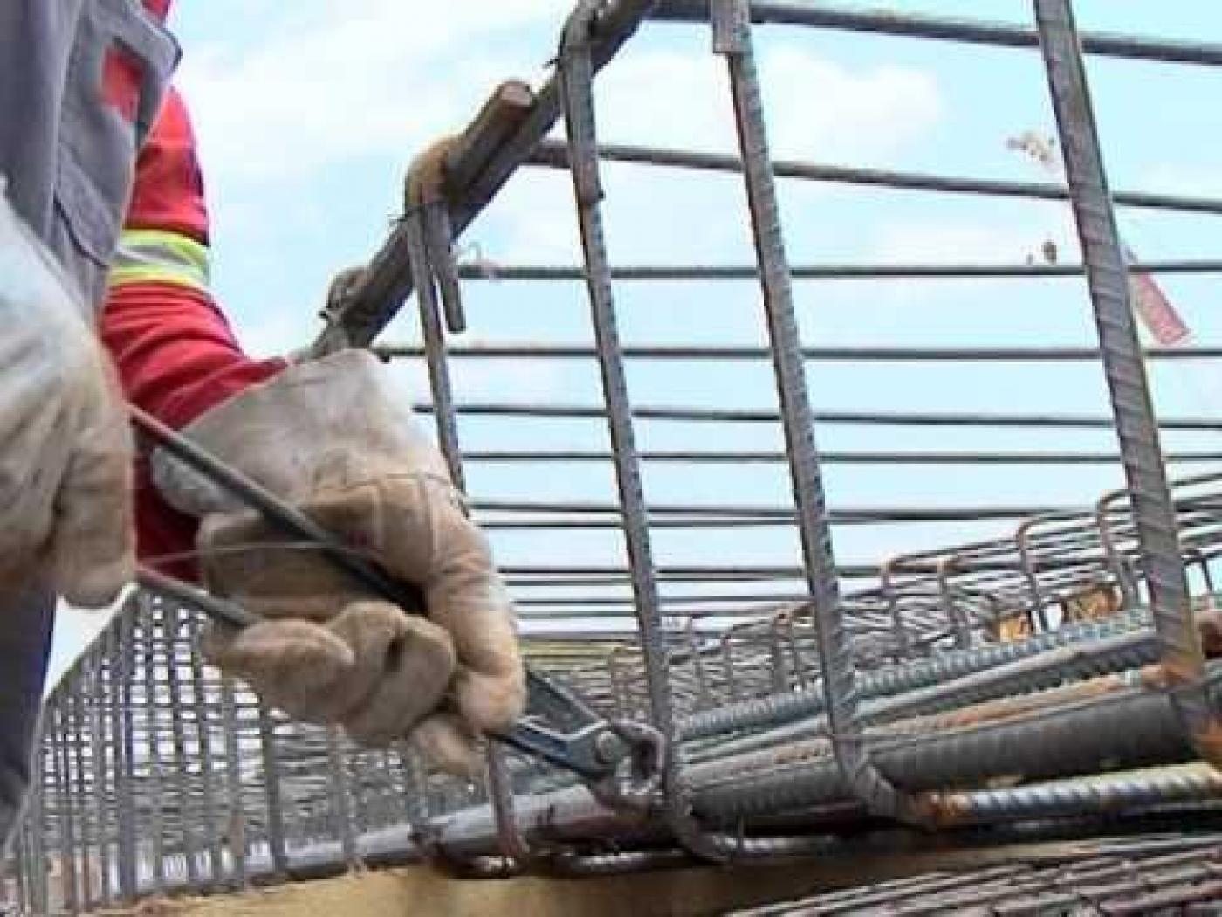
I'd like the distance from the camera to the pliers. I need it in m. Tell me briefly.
About 1.60 m.

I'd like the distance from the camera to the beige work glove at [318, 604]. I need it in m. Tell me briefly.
About 1.44 m.

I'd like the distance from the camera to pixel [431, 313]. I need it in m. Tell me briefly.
About 2.06 m.

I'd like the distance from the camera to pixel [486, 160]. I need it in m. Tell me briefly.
About 1.94 m.

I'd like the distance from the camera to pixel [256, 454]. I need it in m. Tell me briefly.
About 1.49 m.

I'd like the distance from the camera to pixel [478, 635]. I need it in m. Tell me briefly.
About 1.45 m.

